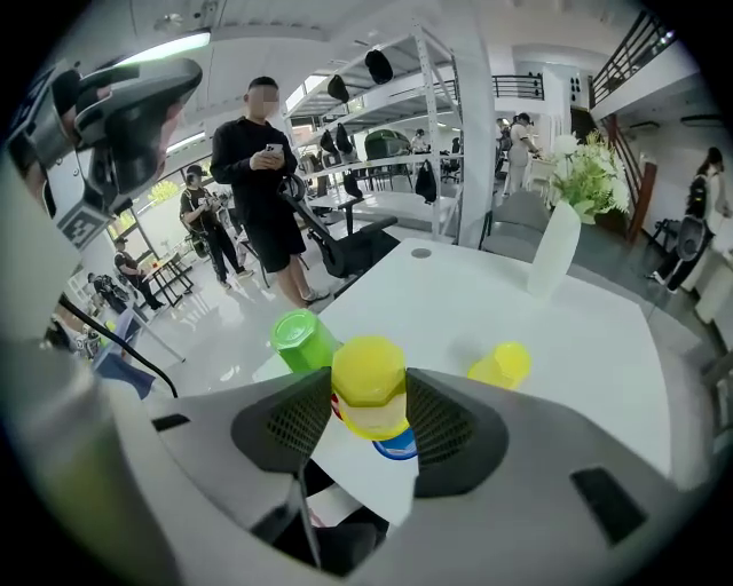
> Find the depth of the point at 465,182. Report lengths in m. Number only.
1.21
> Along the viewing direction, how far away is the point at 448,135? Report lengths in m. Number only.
3.80
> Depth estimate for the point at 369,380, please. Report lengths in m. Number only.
0.10
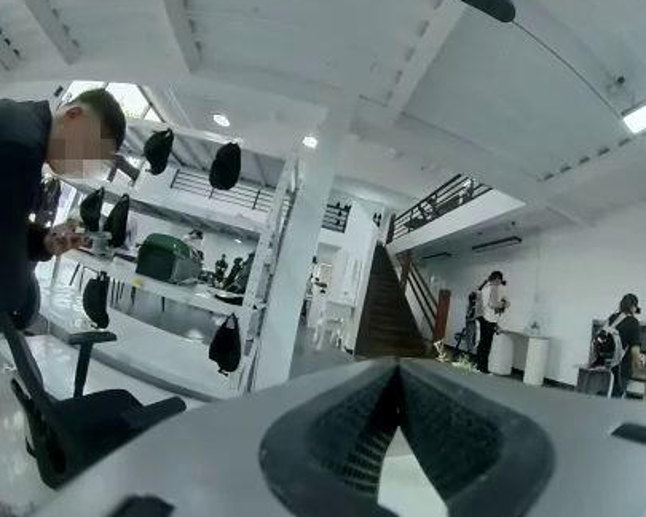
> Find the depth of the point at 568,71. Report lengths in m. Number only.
0.77
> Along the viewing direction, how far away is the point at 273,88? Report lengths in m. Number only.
1.83
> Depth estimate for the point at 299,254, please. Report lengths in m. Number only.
1.71
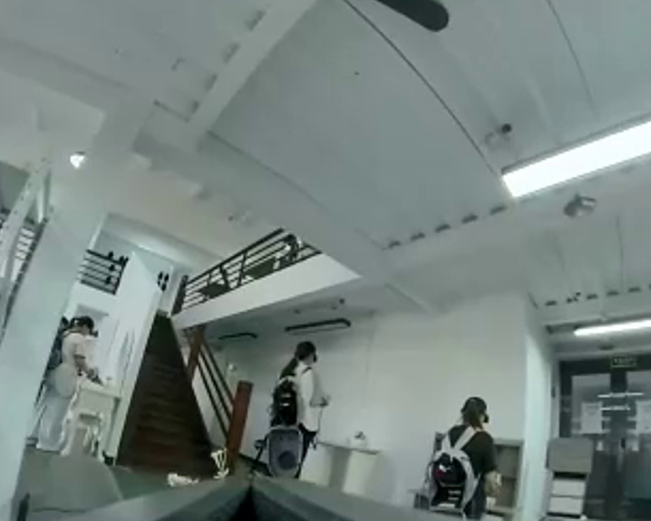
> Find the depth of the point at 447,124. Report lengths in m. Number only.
1.88
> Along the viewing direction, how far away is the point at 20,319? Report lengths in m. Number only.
1.00
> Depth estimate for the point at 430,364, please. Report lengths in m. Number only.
3.56
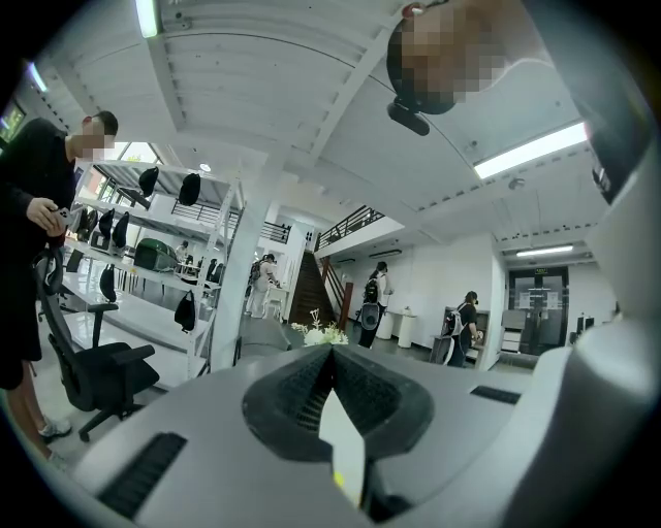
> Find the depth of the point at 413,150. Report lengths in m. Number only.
1.38
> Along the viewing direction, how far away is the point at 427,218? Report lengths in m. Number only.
2.28
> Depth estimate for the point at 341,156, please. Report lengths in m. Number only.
1.74
